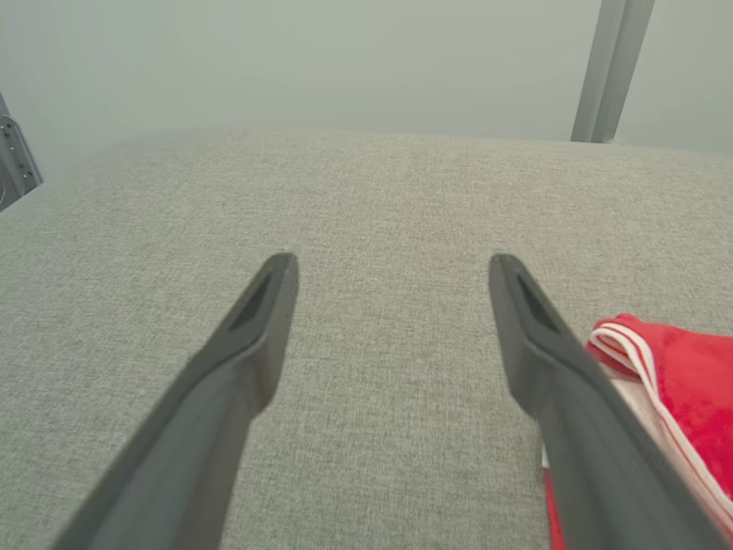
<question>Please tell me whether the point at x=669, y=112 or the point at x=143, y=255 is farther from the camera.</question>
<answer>The point at x=669, y=112</answer>
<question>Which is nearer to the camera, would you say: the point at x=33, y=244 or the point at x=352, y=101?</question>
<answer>The point at x=33, y=244</answer>
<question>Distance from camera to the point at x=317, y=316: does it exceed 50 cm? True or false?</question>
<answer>False</answer>
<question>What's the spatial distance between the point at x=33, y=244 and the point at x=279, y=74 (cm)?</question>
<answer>About 48.1 cm</answer>
